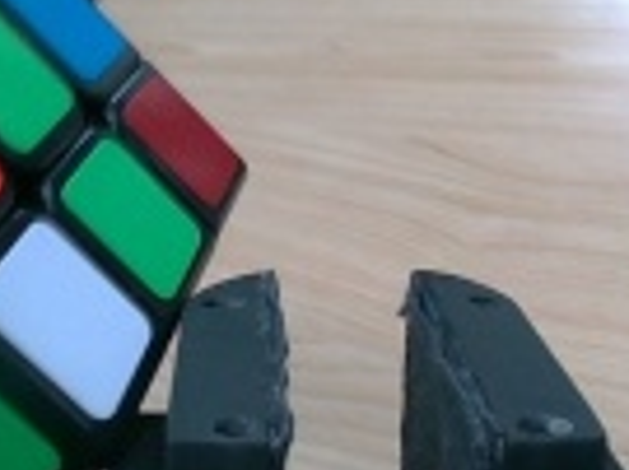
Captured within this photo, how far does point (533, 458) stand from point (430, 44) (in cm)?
34.1

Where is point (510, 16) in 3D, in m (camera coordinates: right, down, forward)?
(0.075, -0.084, 0.400)

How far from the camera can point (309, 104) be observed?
1.278 feet

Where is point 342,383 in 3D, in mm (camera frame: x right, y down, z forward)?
(7, 38, 256)

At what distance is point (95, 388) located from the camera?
0.101m

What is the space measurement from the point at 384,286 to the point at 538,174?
0.061 metres

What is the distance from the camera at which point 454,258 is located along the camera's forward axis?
0.285 metres

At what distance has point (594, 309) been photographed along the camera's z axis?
0.253 metres

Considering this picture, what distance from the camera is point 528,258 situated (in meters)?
0.276

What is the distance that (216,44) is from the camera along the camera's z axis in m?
0.467

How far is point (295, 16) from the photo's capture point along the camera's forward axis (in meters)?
0.466

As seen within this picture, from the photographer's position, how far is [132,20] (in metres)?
0.530

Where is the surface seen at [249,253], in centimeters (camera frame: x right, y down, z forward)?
(-2.1, 0.6, 31.8)

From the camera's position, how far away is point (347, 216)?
318mm

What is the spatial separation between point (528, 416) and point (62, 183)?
6.3cm
